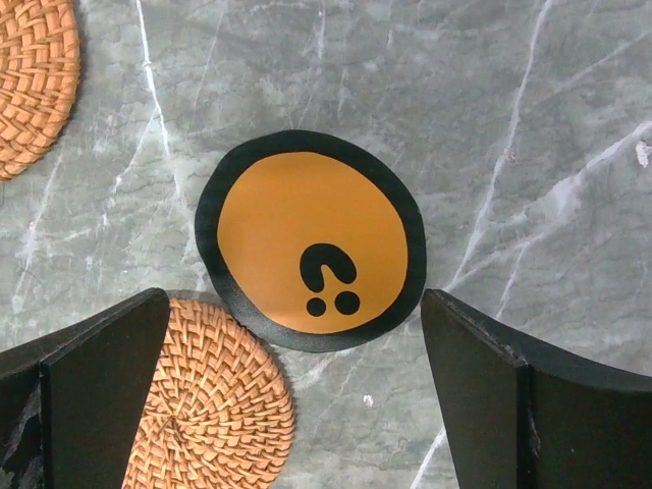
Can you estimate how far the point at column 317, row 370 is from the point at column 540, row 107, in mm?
131 millimeters
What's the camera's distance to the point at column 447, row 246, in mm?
171 millimeters
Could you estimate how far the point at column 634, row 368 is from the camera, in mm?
179 millimeters
